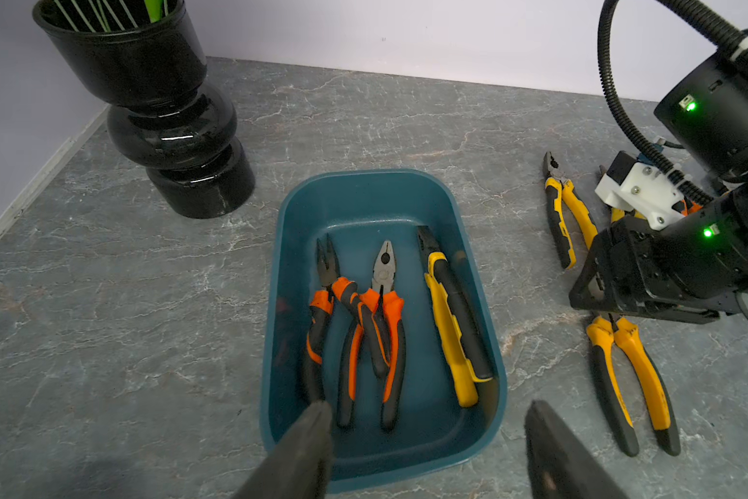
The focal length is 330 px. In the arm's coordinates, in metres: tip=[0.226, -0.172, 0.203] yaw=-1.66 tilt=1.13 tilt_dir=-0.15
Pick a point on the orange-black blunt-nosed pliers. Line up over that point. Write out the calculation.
Orange-black blunt-nosed pliers: at (380, 296)
Going straight down, the gripper lands at: (388, 469)
Gap right in the picture: about -0.016 m
Gap up in the picture: about 0.129 m
Picture right, in the arm's axes = (cos(yaw), sin(yaw)) = (cos(-1.66), sin(-1.66)) = (-0.089, -0.996)
Picture up, in the arm's axes = (-sin(yaw), cos(yaw)) = (0.996, -0.089)
Move = gap right * picture right + gap up * picture up = -0.016 * (-0.089, -0.996) + 0.129 * (0.996, -0.089) = (0.130, 0.004) m
Goal = tip + move = (0.226, -0.172) + (0.130, 0.004) = (0.356, -0.168) m
Length of the move = sqrt(0.130^2 + 0.004^2) = 0.130 m
Lined up already (within 0.02 m)? 0.130 >= 0.02, so no
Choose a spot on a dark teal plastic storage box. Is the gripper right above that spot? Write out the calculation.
Dark teal plastic storage box: at (367, 208)
Going straight down, the gripper lands at: (388, 469)
Gap right in the picture: about -0.037 m
Gap up in the picture: about 0.225 m
Picture right, in the arm's axes = (cos(yaw), sin(yaw)) = (cos(-1.66), sin(-1.66)) = (-0.089, -0.996)
Picture up, in the arm's axes = (-sin(yaw), cos(yaw)) = (0.996, -0.089)
Move = gap right * picture right + gap up * picture up = -0.037 * (-0.089, -0.996) + 0.225 * (0.996, -0.089) = (0.227, 0.017) m
Goal = tip + move = (0.226, -0.172) + (0.227, 0.017) = (0.453, -0.155) m
Length of the move = sqrt(0.227^2 + 0.017^2) = 0.228 m
Lined up (within 0.02 m)? 0.228 >= 0.02, so no
